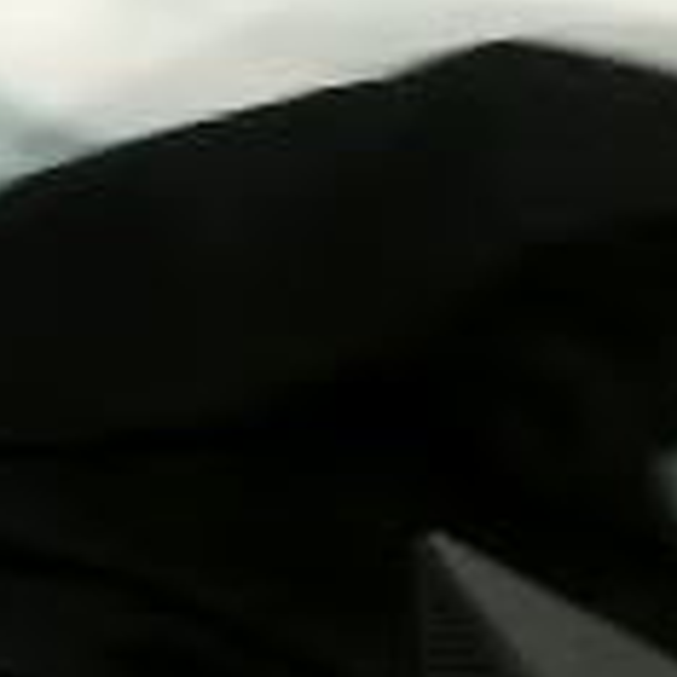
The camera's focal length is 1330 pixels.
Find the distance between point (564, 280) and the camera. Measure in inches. Approximately 13.4 inches.
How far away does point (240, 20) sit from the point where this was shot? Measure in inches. Approximately 15.1 inches.
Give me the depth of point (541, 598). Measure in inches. Approximately 6.9 inches.
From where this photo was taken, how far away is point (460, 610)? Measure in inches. Approximately 7.0 inches.
